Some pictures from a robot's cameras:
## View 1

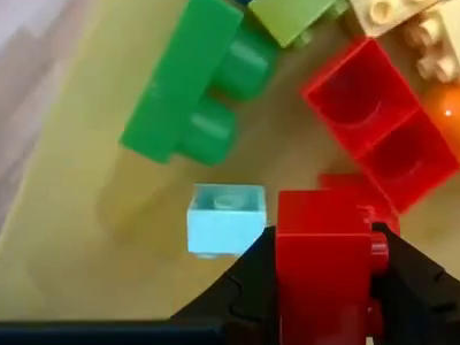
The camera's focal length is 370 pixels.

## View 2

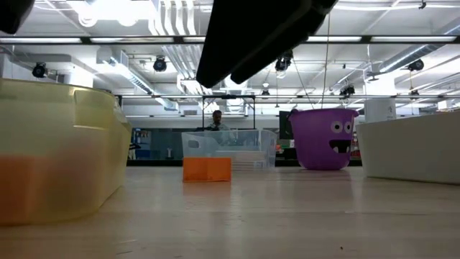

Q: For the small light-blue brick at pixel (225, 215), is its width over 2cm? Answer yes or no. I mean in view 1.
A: yes
